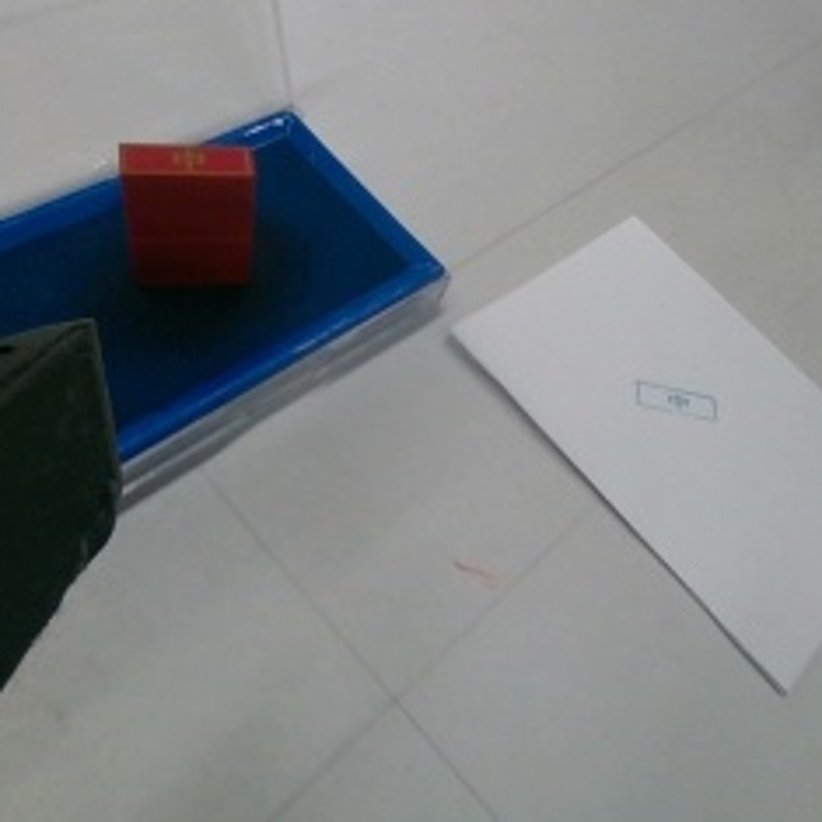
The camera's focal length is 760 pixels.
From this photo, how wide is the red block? 1.2 inches.
